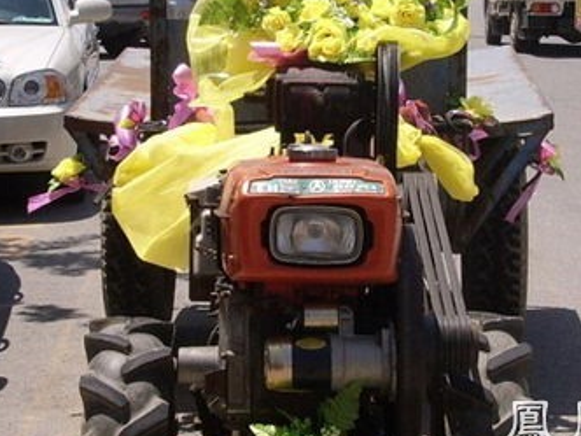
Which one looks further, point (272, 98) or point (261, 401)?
point (272, 98)

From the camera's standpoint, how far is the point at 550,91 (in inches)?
723

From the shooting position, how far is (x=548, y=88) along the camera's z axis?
18.8 m

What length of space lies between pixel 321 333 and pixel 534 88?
318 centimetres

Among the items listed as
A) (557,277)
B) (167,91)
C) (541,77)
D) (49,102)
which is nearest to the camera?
(167,91)

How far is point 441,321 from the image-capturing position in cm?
422

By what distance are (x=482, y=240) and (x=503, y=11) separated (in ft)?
65.0

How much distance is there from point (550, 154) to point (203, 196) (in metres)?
2.52

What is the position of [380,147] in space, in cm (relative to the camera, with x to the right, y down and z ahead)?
(23, -18, 434)

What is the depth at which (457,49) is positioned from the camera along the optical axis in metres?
5.41

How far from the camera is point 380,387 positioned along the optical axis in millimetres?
3889

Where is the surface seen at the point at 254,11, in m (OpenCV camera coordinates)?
(-0.12, -0.67, 5.44)

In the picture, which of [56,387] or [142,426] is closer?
[142,426]

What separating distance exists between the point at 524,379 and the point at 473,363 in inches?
15.3

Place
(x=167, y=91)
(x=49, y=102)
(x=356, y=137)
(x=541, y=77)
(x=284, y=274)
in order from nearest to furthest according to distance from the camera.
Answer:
1. (x=284, y=274)
2. (x=356, y=137)
3. (x=167, y=91)
4. (x=49, y=102)
5. (x=541, y=77)

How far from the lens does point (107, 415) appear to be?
14.3 ft

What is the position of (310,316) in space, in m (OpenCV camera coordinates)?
(0.05, 0.23, 3.86)

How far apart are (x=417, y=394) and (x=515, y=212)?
8.25 ft

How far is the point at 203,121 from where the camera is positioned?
535 centimetres

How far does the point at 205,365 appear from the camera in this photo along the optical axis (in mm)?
4304

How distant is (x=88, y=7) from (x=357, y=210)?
6639 mm

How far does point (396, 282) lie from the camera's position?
3.90 m

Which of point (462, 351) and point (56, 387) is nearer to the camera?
point (462, 351)
